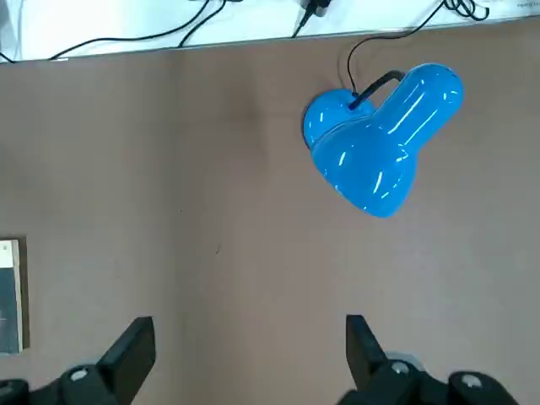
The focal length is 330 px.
* **gripper lateral delta to the blue lamp (centimeters; count right as positive):** 9
* **the blue lamp along-axis distance ahead of gripper (centimeters):** 14
